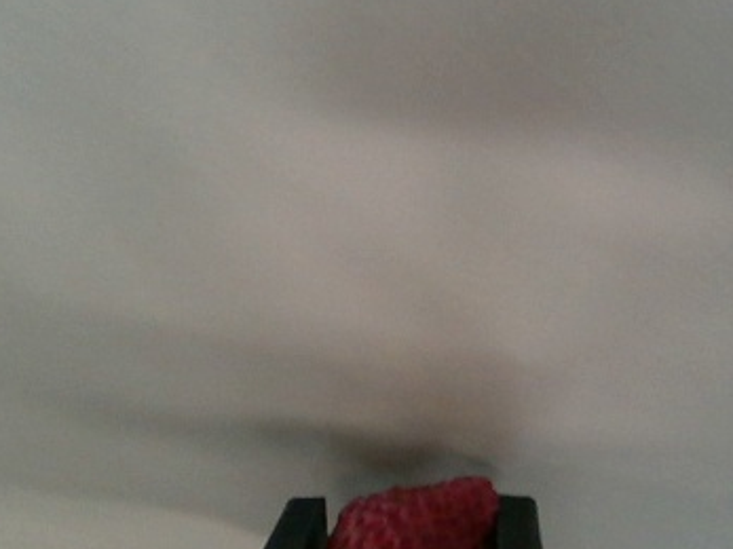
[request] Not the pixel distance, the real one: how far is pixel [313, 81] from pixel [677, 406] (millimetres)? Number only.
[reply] 90
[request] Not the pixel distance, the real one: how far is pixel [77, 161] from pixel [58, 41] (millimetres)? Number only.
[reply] 20
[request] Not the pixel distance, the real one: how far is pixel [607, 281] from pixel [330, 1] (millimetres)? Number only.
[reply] 66
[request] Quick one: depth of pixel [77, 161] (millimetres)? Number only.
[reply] 145
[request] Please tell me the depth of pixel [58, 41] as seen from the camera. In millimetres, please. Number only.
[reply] 135
